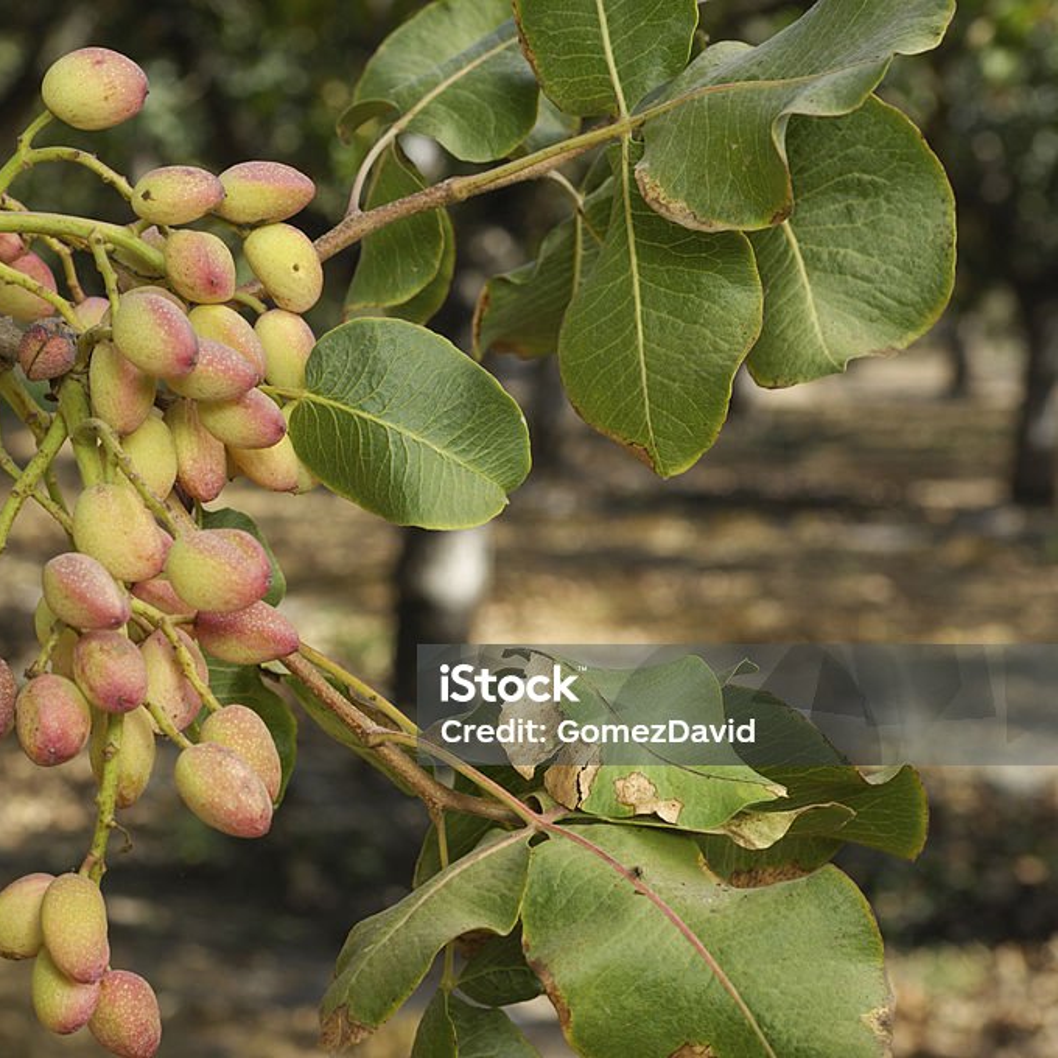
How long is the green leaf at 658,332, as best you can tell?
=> about 75 millimetres
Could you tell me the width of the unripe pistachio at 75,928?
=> about 14 millimetres
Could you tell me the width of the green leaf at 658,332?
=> about 44 millimetres
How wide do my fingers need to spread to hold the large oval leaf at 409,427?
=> about 41 millimetres
